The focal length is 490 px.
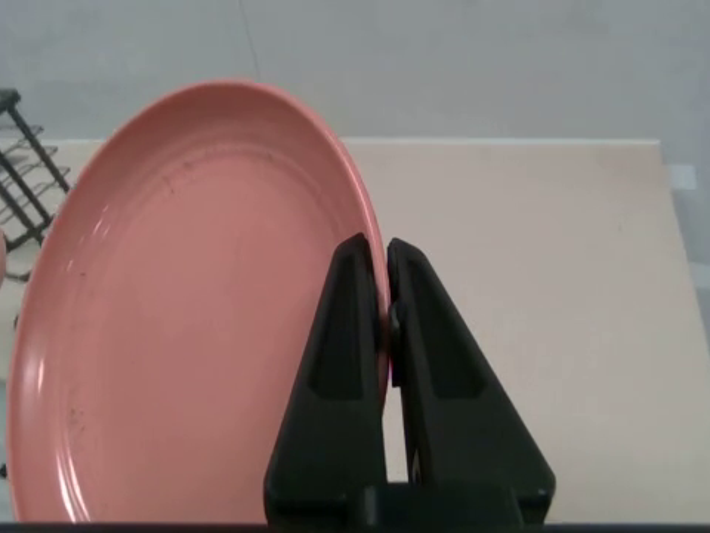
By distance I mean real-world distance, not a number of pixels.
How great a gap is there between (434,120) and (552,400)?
542 mm

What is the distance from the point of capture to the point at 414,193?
1.877ft

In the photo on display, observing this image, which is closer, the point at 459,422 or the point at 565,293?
the point at 459,422

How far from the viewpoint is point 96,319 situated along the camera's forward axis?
17.7 cm

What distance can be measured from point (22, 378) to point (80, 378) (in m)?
0.020

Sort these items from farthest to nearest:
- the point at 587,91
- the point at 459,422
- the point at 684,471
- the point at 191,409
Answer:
1. the point at 587,91
2. the point at 684,471
3. the point at 191,409
4. the point at 459,422

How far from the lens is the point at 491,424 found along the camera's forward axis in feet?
0.242

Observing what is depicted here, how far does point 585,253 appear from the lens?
443 mm

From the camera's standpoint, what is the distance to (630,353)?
353 mm

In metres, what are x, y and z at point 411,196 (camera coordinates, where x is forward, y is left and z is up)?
(0.568, -0.066, 0.082)

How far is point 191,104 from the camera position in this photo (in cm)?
16.0

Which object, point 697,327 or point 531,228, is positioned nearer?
point 697,327

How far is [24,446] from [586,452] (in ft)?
0.989

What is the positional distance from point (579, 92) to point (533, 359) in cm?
47.9

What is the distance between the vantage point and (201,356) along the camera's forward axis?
0.517 ft

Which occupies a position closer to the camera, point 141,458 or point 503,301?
point 141,458

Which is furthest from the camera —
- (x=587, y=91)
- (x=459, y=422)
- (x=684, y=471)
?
(x=587, y=91)

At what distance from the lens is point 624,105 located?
0.662m

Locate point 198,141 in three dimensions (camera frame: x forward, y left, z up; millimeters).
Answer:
(168, 55, 44)

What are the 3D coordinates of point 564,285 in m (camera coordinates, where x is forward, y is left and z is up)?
(0.417, -0.179, -0.016)

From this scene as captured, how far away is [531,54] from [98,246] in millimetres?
663

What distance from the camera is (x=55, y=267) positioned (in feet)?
0.581
